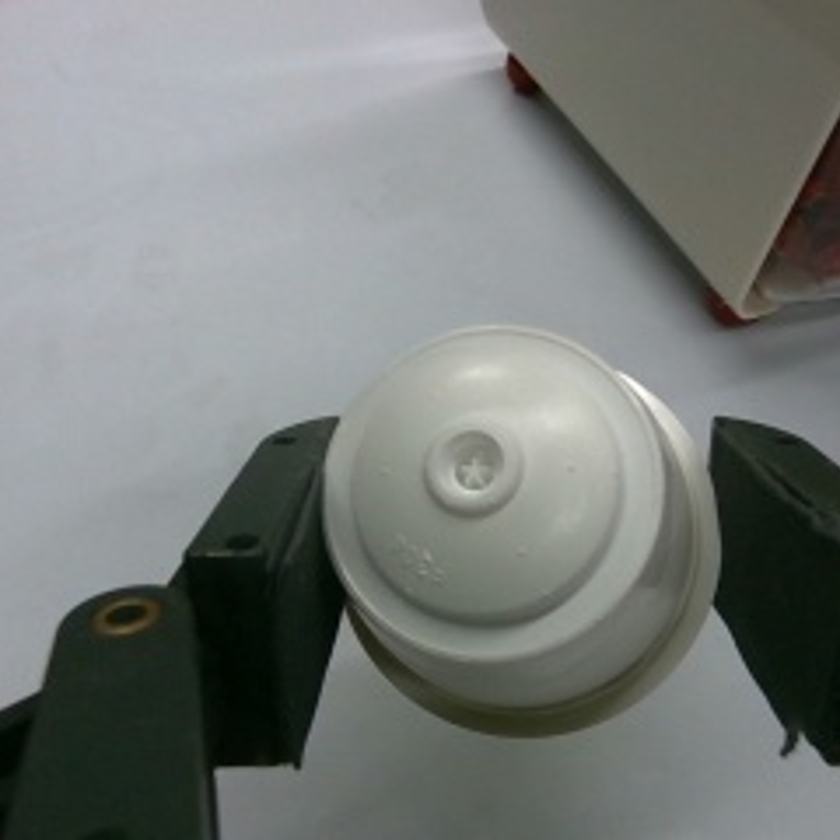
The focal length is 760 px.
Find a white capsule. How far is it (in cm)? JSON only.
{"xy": [519, 526], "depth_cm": 7.7}
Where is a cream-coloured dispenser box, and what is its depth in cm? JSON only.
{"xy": [705, 131], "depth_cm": 17.8}
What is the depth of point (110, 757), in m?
0.051
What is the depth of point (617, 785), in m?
0.138
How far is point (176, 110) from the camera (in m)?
0.259
